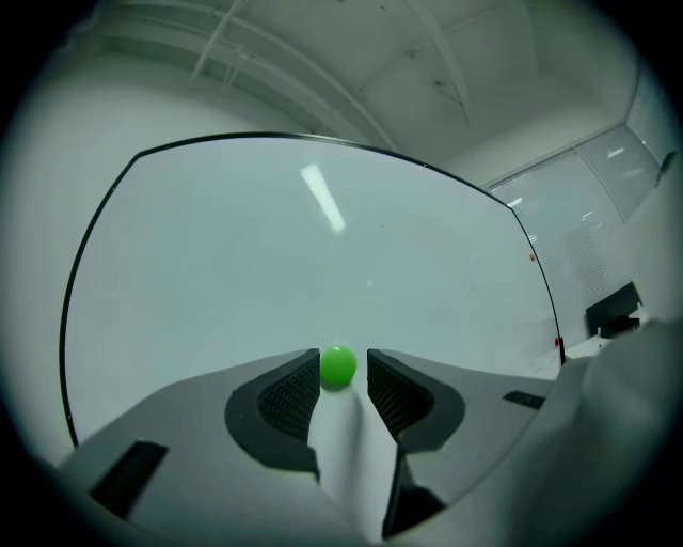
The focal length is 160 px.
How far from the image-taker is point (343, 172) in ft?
0.702

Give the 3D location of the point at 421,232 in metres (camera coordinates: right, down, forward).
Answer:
(0.108, -0.056, 0.210)

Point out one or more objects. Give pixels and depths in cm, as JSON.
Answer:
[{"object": "small green magnet", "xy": [338, 368], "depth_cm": 11.6}]

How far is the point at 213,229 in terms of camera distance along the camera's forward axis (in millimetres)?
129

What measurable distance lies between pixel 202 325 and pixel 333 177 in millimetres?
223

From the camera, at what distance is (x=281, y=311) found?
12.2 centimetres

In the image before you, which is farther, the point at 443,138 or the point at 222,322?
the point at 443,138

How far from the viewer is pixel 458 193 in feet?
1.036

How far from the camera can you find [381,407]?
0.077 metres

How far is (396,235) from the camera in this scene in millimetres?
192

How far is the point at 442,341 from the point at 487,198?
54.7 cm

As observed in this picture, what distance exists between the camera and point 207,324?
0.100m

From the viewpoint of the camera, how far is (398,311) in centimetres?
15.2

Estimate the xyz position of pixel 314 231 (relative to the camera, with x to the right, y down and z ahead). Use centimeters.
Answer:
(-3.0, -4.2, 16.0)

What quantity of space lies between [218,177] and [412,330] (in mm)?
284

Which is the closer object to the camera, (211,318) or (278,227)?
(211,318)

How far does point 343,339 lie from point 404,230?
0.512 feet
